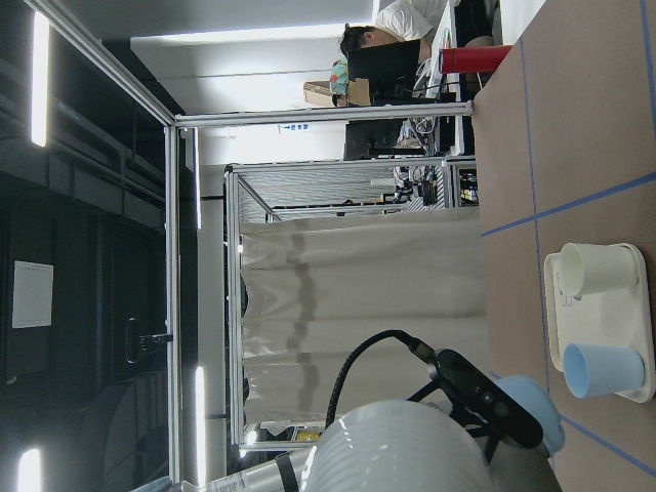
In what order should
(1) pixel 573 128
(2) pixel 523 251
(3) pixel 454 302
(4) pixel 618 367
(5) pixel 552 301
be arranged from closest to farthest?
1. (4) pixel 618 367
2. (1) pixel 573 128
3. (5) pixel 552 301
4. (2) pixel 523 251
5. (3) pixel 454 302

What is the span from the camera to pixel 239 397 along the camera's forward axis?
1.975 metres

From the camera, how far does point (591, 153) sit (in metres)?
0.767

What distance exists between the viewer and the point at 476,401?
0.359 m

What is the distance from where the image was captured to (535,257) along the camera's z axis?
1010mm

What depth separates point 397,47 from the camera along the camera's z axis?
2.077 metres

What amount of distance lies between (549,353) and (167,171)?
1127 mm

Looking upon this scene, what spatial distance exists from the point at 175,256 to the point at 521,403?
1.142m

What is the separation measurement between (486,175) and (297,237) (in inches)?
35.57

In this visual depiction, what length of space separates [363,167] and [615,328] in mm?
1523

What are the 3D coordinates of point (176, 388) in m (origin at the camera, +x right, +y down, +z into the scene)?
(-0.441, 0.418, 1.370)

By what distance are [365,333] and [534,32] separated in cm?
131.0

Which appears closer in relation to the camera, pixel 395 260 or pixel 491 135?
pixel 491 135

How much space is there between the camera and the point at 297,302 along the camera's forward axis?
200.7 cm

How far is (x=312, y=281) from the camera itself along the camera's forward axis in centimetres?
200.1

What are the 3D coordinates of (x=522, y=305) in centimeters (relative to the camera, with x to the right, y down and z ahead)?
(44.9, 14.3, 110.2)

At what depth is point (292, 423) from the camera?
1998 millimetres

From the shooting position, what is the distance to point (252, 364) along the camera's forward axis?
6.429ft

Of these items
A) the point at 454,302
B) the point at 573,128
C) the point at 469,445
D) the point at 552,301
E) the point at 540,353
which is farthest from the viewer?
the point at 454,302

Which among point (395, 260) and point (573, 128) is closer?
point (573, 128)

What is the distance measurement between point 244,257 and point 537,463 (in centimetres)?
172.3

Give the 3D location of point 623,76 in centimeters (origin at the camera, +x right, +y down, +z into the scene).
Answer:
(42.0, -24.0, 67.3)

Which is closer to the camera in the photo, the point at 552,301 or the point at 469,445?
the point at 469,445
